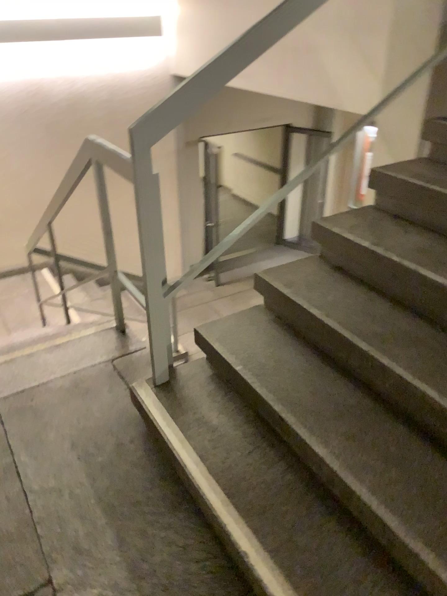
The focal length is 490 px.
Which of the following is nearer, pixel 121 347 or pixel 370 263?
pixel 370 263

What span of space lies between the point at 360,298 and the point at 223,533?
915 mm

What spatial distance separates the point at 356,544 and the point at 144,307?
3.35 feet

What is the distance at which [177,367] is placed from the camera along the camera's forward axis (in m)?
1.97

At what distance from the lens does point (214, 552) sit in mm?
1451

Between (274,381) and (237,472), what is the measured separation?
12.3 inches

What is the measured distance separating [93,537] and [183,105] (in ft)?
4.32

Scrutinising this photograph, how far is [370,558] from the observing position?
126 centimetres

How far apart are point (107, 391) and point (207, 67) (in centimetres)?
132

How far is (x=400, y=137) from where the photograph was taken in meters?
3.23

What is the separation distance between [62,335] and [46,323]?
663 mm

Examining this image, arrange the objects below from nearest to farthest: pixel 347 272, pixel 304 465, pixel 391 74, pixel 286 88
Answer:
pixel 304 465, pixel 347 272, pixel 391 74, pixel 286 88

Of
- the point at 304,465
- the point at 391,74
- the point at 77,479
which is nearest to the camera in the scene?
the point at 304,465

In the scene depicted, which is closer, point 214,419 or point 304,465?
point 304,465

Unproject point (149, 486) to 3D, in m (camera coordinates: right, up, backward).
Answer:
(-0.25, -0.65, -1.65)

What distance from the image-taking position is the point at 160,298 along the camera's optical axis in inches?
69.1

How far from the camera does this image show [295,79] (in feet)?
14.0

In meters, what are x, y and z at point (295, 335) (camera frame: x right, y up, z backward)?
(0.28, -0.16, -1.85)

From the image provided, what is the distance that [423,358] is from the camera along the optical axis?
4.78 ft

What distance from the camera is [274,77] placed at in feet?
14.5

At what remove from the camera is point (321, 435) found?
4.66ft

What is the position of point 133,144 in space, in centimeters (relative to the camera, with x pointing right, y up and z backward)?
(-27, 45, -149)

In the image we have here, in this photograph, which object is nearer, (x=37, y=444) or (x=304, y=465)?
(x=304, y=465)
